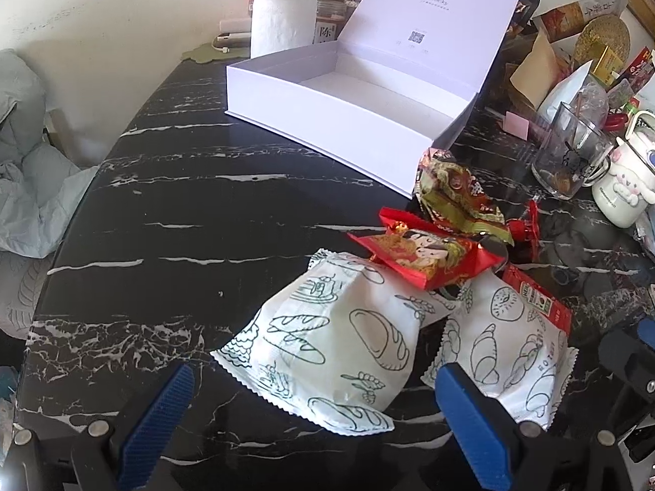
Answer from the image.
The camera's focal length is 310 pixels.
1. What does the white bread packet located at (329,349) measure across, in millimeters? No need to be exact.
71 millimetres
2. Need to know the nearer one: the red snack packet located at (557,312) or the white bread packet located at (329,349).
The white bread packet
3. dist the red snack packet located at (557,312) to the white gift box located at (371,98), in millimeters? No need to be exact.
332 millimetres
